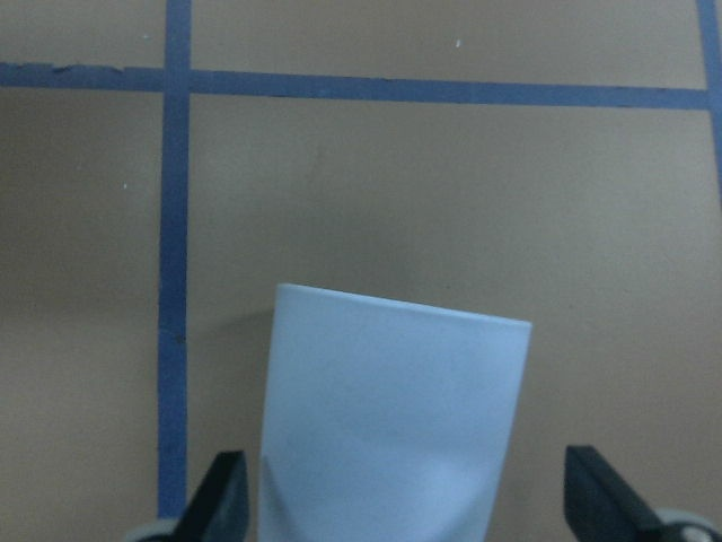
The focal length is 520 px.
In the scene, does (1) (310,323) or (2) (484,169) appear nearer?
(1) (310,323)

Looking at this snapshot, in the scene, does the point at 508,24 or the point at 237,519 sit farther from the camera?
the point at 508,24

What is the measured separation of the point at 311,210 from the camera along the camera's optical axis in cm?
21.1

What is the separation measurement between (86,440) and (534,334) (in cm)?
17.8

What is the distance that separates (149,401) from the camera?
19.2 centimetres

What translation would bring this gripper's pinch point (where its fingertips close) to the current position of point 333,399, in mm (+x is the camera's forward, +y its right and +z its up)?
(1, -21, 19)

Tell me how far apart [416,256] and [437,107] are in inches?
2.60

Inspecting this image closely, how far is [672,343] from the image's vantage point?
9.06 inches

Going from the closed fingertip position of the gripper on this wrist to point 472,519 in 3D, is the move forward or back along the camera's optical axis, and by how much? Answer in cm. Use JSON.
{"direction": "forward", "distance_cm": 2.7}

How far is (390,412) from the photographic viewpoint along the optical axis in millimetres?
161

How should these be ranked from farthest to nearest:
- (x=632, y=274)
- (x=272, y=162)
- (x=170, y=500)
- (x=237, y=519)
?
1. (x=632, y=274)
2. (x=272, y=162)
3. (x=170, y=500)
4. (x=237, y=519)

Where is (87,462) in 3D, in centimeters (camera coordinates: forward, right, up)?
(18.6, -9.8, -6.7)

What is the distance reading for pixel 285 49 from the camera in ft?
0.717

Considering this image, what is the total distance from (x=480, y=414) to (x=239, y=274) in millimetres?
103

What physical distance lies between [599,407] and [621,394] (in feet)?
0.038

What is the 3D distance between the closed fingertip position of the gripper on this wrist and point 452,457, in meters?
0.021

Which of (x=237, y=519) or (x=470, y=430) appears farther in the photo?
(x=470, y=430)

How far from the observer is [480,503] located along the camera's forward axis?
19.0 cm

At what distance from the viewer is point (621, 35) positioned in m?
0.247

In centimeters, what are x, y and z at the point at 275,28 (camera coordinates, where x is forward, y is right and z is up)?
(21.9, -3.6, 10.2)

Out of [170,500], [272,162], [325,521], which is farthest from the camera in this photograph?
[272,162]

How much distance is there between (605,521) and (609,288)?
0.130m

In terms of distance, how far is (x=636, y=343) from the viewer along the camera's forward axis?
0.746ft

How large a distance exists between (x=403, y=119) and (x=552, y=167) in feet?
0.229

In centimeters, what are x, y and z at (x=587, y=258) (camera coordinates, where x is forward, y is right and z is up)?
(22.9, 9.8, 0.7)

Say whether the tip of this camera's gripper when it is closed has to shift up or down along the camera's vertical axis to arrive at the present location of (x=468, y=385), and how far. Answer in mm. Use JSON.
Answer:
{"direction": "up", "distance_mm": 21}

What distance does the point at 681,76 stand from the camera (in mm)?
249
